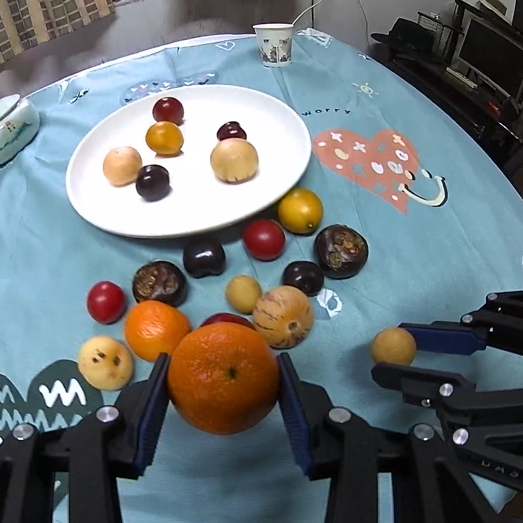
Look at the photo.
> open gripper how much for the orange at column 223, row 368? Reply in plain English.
4.1 cm
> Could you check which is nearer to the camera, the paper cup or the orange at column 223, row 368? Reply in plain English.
The orange is closer to the camera.
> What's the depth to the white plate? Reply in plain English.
Estimated at 25.6 cm.
